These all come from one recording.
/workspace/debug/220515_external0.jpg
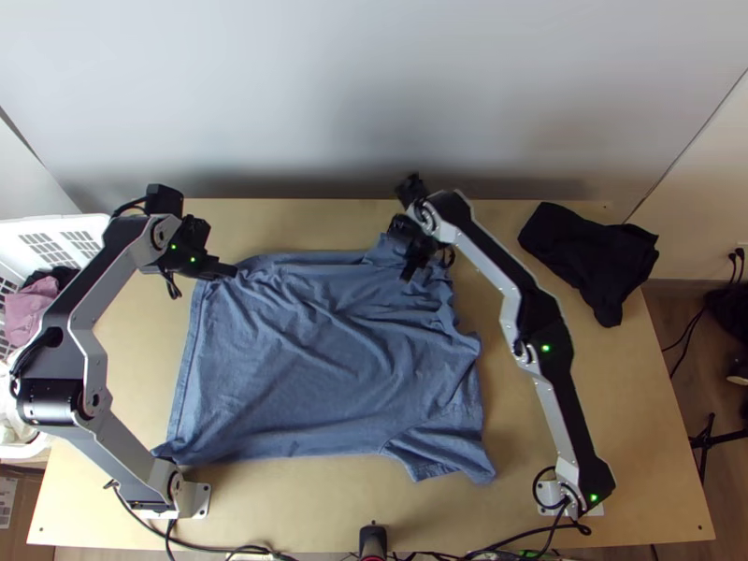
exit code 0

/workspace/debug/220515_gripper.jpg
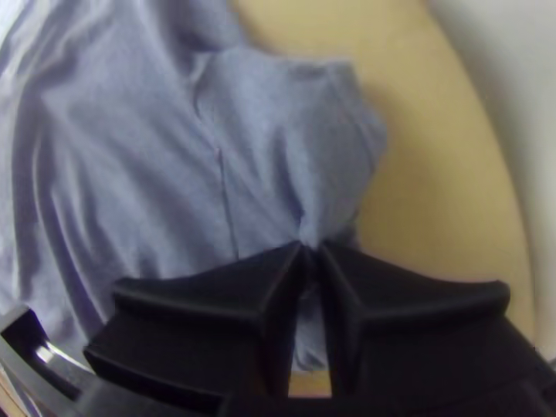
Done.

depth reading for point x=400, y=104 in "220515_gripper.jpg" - 6.2 inches
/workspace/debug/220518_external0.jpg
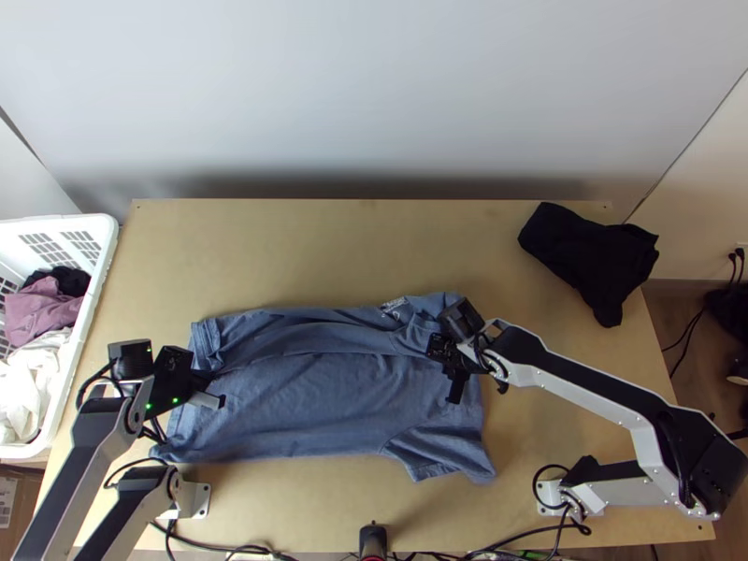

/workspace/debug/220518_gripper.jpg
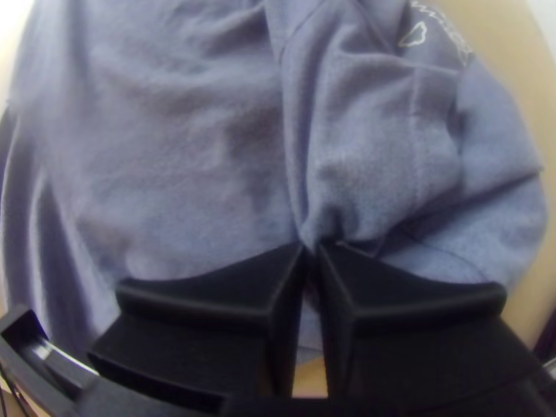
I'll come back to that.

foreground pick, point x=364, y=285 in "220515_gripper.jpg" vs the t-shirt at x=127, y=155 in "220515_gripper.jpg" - point x=364, y=285 in "220515_gripper.jpg"
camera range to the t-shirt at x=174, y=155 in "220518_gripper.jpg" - 4.9 inches
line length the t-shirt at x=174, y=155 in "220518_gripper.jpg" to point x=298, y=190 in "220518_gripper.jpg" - 2.6 inches
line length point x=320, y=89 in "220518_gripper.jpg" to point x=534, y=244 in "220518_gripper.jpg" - 4.9 inches
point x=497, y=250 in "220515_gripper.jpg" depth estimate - 7.0 inches
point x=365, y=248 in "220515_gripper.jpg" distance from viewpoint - 6.4 inches
